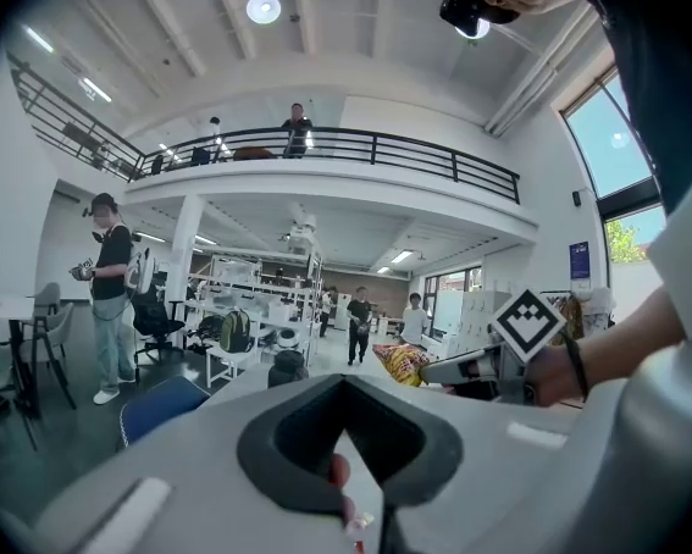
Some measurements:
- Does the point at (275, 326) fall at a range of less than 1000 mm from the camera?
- no
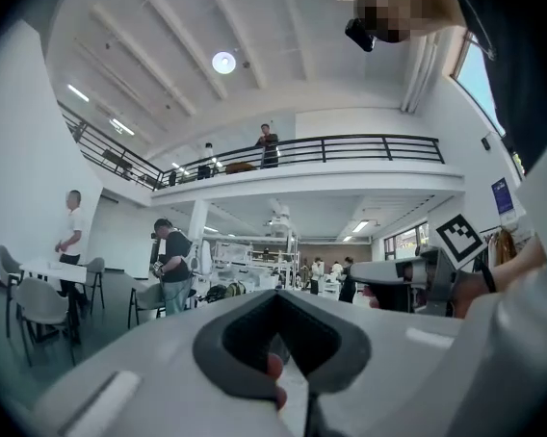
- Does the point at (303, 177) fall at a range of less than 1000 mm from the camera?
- no
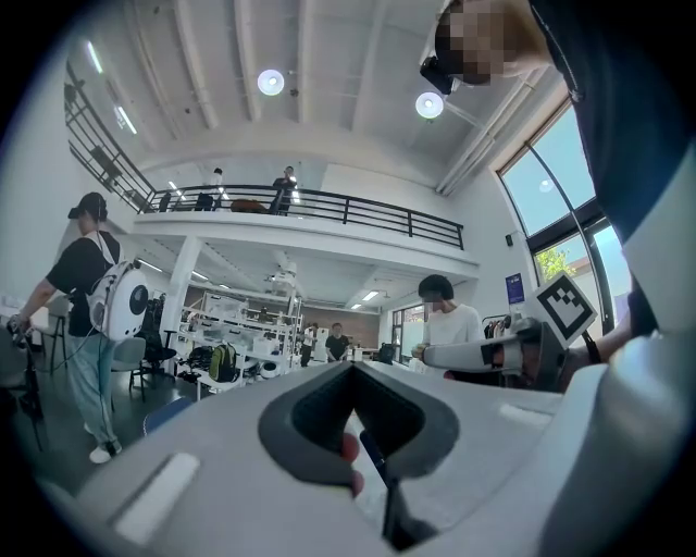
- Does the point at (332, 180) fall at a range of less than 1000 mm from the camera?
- no
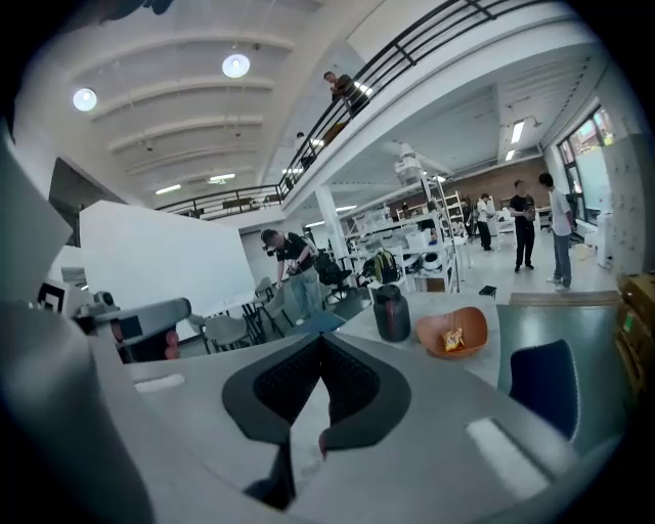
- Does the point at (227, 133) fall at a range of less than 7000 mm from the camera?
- yes
